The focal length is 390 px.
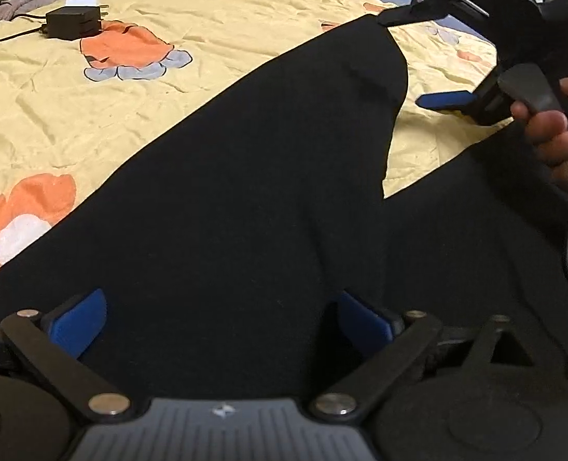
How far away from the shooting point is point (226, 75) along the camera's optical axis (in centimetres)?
30.5

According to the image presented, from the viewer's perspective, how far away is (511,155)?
0.277 metres

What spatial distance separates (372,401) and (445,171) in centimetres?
21.7

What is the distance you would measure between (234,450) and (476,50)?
2.182ft

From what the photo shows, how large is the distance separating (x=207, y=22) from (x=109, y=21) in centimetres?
12.6

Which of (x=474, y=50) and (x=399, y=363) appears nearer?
(x=399, y=363)

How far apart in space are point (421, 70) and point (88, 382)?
430 mm

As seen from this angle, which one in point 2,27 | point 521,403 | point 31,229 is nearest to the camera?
point 521,403

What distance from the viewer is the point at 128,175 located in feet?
0.591

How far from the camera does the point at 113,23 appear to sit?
392 mm

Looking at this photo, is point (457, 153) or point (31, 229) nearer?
point (31, 229)

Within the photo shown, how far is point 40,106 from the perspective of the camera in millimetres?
240

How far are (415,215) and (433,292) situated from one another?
0.053m

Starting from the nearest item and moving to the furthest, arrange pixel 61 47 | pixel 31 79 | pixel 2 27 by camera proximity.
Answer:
pixel 31 79
pixel 61 47
pixel 2 27

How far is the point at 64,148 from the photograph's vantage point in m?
0.208

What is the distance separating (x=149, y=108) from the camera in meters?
0.254

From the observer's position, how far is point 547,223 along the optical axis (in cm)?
22.1

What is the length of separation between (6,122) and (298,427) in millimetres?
283

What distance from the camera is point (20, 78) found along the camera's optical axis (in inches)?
10.69

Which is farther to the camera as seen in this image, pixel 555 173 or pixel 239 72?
pixel 239 72

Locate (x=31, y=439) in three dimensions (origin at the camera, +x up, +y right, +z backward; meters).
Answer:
(-0.035, -0.038, -0.045)

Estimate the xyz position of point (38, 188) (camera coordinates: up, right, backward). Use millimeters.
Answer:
(21, -134, -182)

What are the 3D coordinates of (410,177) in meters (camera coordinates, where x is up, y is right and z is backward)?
(0.033, 0.082, -0.238)
